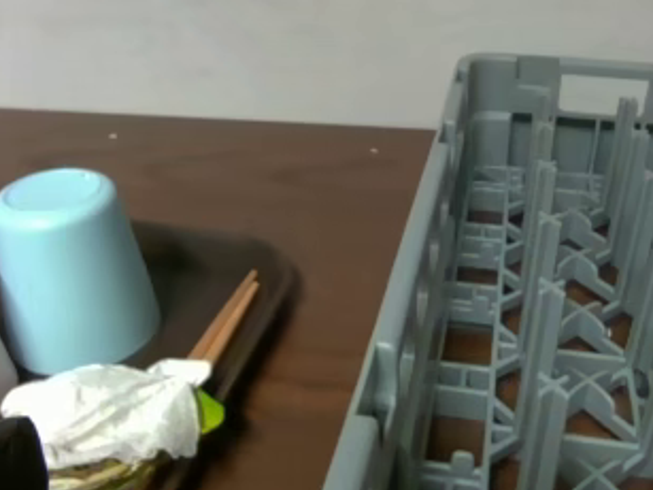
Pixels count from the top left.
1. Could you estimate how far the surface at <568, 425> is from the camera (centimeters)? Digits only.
30.3
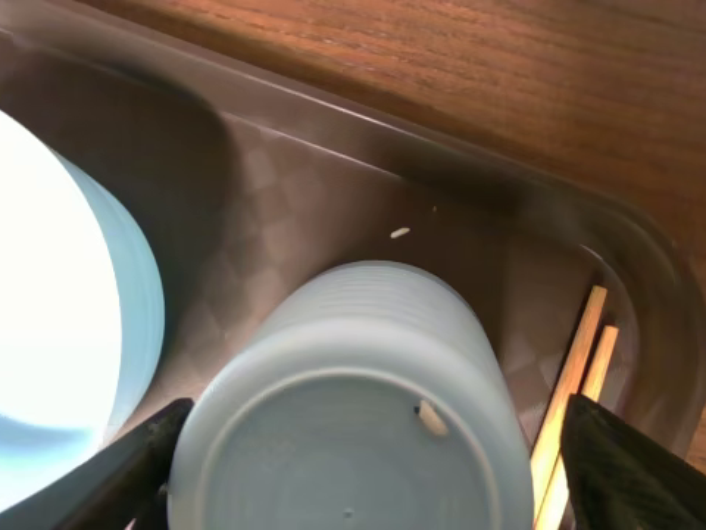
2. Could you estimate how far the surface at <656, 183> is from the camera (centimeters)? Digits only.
14.7
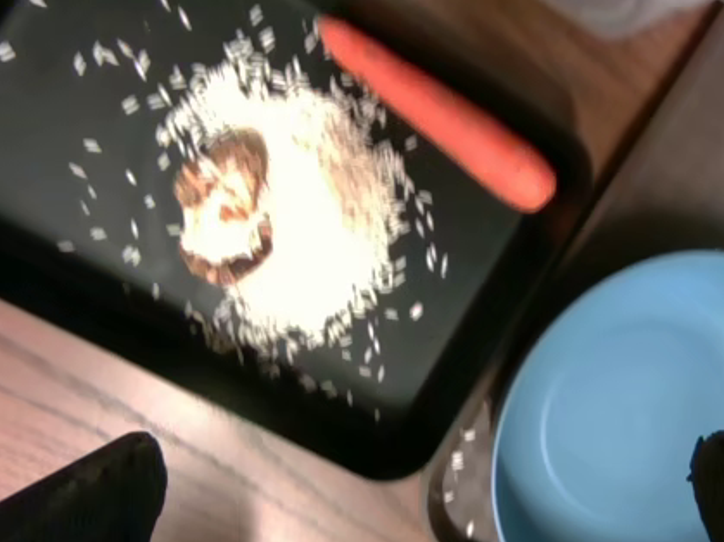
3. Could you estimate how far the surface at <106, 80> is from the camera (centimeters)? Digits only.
26.9
